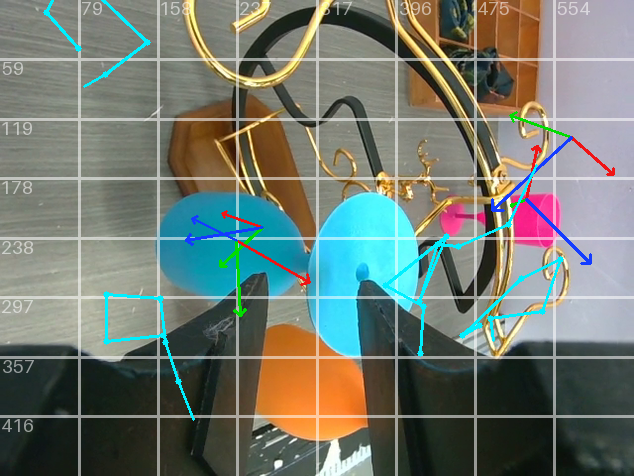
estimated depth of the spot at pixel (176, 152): 14.7in
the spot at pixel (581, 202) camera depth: 28.9in
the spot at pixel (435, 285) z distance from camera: 27.3in
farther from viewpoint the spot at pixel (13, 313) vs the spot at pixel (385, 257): the spot at pixel (13, 313)
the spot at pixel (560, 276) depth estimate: 30.6in
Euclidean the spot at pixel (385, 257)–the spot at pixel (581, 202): 28.6in
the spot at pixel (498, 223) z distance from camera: 8.8in
